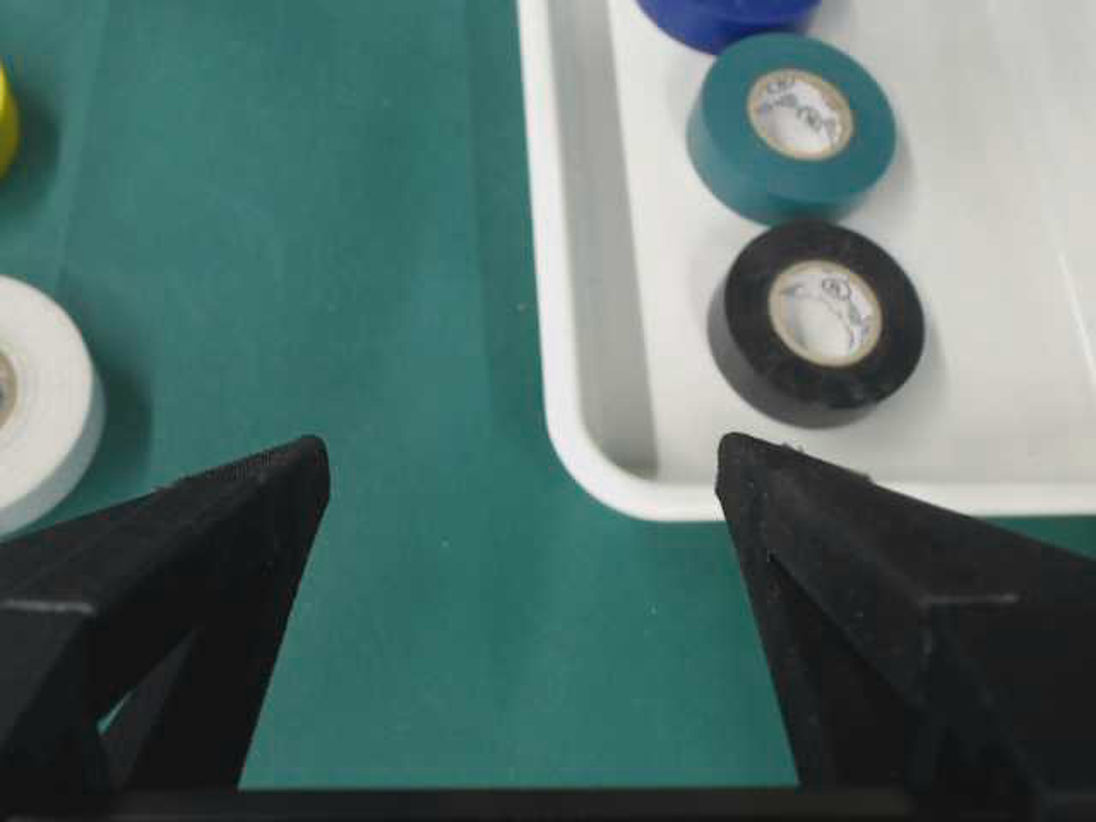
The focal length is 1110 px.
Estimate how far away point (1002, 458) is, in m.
0.37
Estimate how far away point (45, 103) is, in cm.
36.4
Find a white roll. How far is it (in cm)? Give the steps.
Location: (43, 413)
Endpoints: (53, 300), (53, 509)
Size in the image = 509 - 300 = 209 px
Actual size: about 6.0 cm
Distance from the camera = focal length * actual size / size in the image = 1110 * 6.0 / 209 = 31.9 cm
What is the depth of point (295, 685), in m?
0.31
